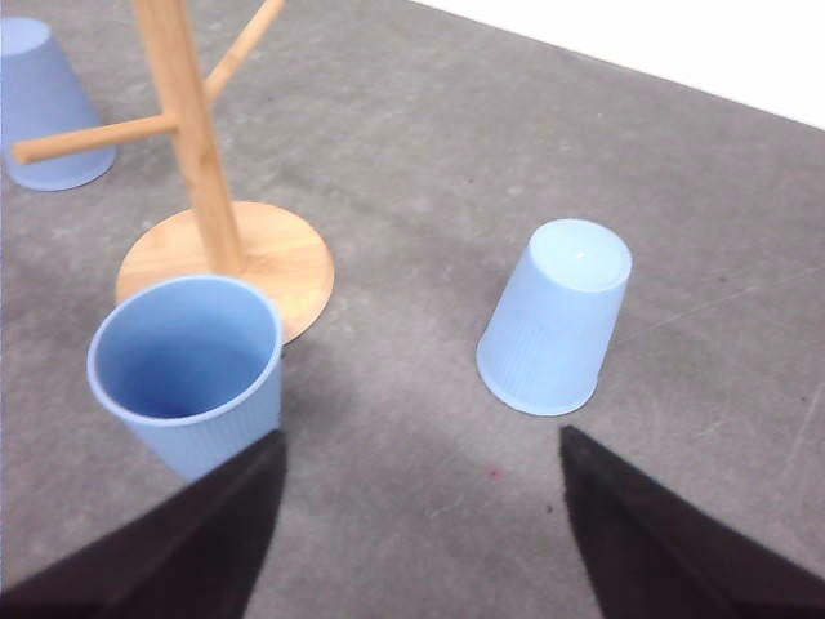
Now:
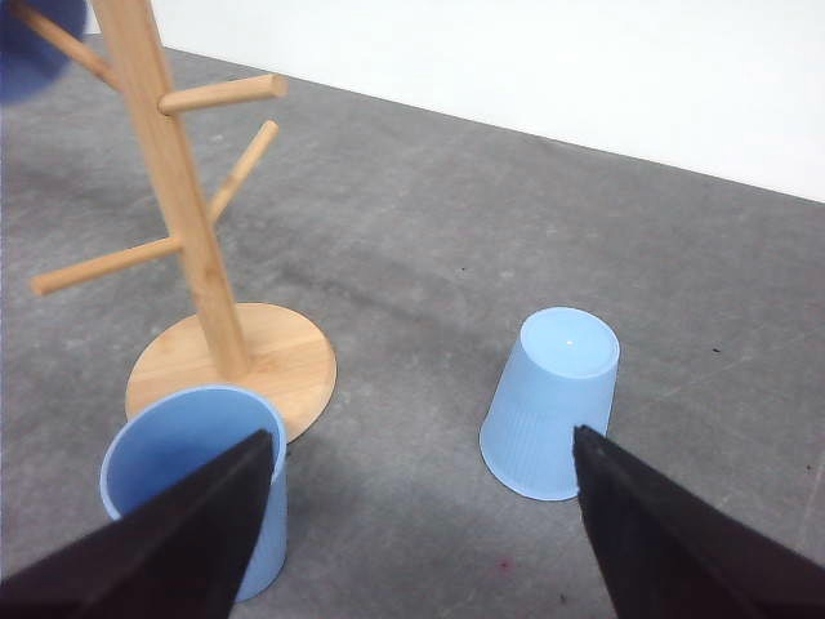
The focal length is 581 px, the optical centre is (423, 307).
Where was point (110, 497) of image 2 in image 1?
[98, 383]
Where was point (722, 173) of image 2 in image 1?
[747, 99]
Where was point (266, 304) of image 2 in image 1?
[263, 205]
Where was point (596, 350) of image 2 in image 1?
[606, 264]
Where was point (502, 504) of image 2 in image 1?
[495, 416]
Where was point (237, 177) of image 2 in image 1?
[237, 55]
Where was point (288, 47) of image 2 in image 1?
out of view
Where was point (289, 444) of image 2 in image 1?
[284, 346]
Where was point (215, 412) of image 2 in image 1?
[209, 304]
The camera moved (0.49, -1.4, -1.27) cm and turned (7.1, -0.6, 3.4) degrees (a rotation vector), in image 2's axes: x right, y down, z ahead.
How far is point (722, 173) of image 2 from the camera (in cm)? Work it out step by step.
Same point in image 1: (747, 99)
Lens distortion: small
With the camera's turn undone = (747, 99) rotated by (-7.1, 0.6, -3.4) degrees = (732, 158)
Parallax in y = 158 - 173 = -15 px
Pixels from centre = 158 - 307 = -149 px
Depth = (focal length * move down - pixels from centre * move ahead) / parallax = (581 * (-1.4) - (-149) * (-1.27)) / (-15) = (-813.4 - 189.23) / (-15) = -1002.63 / (-15) = 66.8 cm
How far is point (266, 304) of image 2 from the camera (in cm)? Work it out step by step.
Same point in image 1: (263, 205)
Lens distortion: small
With the camera's turn undone = (263, 205) rotated by (-7.1, 0.6, -3.4) degrees = (268, 287)
Parallax in y = 287 - 304 = -17 px
Pixels from centre = 287 - 307 = -20 px
Depth = (focal length * move down - pixels from centre * move ahead) / parallax = (581 * (-1.4) - (-20) * (-1.27)) / (-17) = (-813.4 - 25.4) / (-17) = -838.8 / (-17) = 49.3 cm
